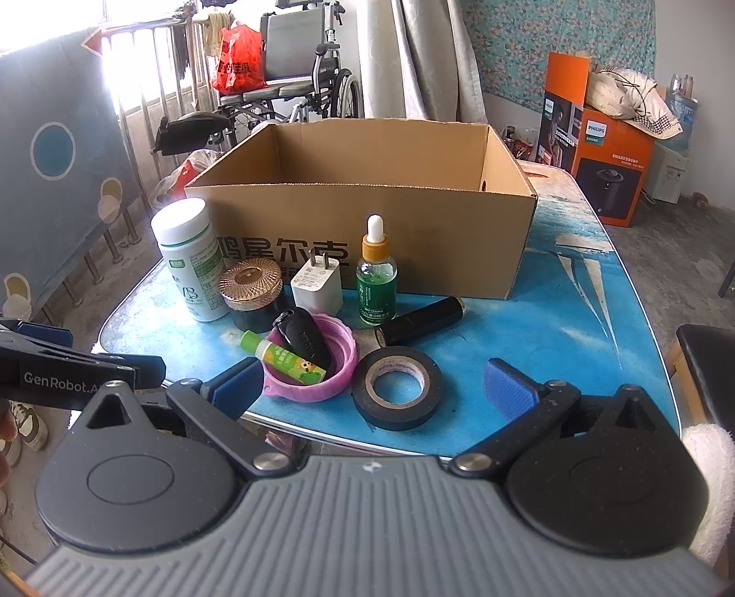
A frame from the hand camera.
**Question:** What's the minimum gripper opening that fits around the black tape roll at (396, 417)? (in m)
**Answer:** 0.067 m.

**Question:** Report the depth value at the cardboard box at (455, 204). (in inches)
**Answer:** 10.4 in.

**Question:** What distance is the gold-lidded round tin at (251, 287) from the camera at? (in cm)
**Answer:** 28.4 cm.

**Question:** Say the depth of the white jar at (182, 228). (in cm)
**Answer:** 25.0 cm.

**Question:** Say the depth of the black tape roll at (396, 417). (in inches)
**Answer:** 8.9 in.

